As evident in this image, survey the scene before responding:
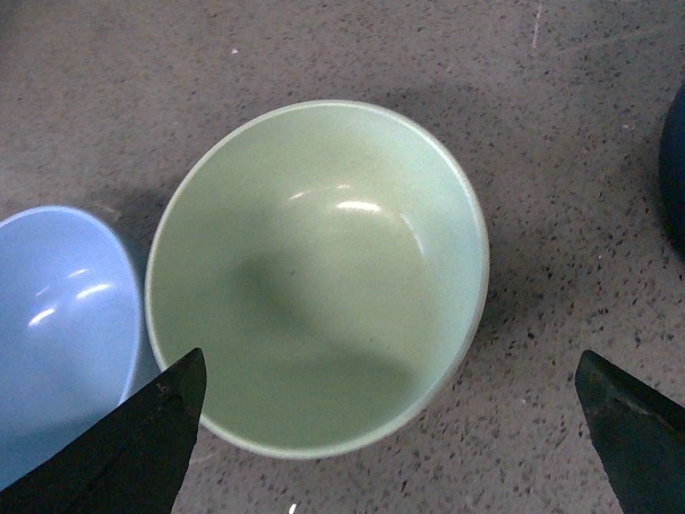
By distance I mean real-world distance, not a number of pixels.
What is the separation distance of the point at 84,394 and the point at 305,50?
0.229 m

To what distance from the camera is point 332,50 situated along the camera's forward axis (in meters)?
0.254

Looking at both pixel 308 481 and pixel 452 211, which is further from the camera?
pixel 308 481

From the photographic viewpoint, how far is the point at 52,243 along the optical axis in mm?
228

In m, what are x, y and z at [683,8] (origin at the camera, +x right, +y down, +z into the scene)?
(0.153, -0.112, 0.202)

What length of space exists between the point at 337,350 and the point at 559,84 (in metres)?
0.162

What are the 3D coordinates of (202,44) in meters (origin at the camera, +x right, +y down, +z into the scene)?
(-0.089, -0.135, 0.286)

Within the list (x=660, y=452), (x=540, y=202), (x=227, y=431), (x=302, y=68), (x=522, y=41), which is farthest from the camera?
(x=302, y=68)

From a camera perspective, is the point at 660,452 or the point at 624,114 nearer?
the point at 660,452

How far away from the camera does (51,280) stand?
0.803 feet

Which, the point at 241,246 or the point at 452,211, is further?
the point at 241,246

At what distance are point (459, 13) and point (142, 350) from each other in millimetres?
225

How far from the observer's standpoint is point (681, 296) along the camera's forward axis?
6.88 inches

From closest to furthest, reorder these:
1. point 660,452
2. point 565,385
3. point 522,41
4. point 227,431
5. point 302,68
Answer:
point 660,452, point 227,431, point 565,385, point 522,41, point 302,68

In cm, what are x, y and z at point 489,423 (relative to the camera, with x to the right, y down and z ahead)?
(6.0, 6.9, 18.4)

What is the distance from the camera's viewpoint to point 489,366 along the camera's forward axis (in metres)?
0.189

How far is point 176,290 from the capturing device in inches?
7.38

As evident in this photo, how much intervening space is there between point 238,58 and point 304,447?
229 mm

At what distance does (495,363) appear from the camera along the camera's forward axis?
0.189 meters

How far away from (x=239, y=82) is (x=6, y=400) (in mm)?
217

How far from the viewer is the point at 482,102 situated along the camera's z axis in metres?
0.219

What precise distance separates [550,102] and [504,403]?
138 millimetres

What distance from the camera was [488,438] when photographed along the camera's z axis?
7.18 inches
